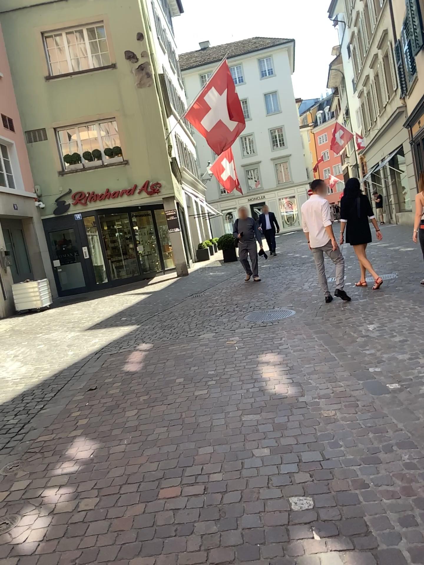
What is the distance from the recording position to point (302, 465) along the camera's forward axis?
255cm

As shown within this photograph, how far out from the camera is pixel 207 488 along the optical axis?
8.13 feet

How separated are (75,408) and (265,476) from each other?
2.18m

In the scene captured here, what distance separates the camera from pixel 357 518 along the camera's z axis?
2.06 meters

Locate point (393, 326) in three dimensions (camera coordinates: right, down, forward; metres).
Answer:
(1.85, 0.47, 4.84)

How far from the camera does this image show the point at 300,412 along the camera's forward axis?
3.23 meters

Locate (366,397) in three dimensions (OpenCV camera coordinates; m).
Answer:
(1.08, 0.82, 3.31)

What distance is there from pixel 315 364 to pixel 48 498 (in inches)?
94.9

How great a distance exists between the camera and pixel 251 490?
2.39 m

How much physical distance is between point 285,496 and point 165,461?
0.84 meters

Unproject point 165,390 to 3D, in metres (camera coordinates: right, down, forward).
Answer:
(-0.41, 0.96, 4.13)

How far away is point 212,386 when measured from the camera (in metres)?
4.02

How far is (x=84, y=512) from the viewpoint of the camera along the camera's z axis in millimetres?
2455

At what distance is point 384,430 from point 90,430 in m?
2.08

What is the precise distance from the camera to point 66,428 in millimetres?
3676

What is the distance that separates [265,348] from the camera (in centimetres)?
482
